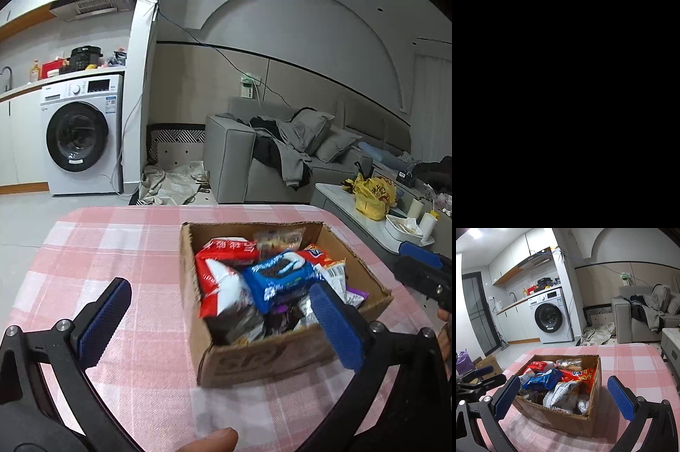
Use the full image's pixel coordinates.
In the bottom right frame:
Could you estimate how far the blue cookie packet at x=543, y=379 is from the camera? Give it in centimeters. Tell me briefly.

The blue cookie packet at x=543, y=379 appears at a camera distance of 22.5 cm.

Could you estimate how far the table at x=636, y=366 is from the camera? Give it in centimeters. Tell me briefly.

The table at x=636, y=366 appears at a camera distance of 35.2 cm.

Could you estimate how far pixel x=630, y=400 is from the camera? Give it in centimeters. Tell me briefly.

Pixel x=630, y=400 appears at a camera distance of 6.3 cm.

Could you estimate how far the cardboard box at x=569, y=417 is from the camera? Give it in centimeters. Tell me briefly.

The cardboard box at x=569, y=417 appears at a camera distance of 14.0 cm.

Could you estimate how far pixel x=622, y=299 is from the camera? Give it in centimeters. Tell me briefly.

Pixel x=622, y=299 appears at a camera distance of 163.4 cm.

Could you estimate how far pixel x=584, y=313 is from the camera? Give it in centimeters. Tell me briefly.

Pixel x=584, y=313 appears at a camera distance of 228.0 cm.

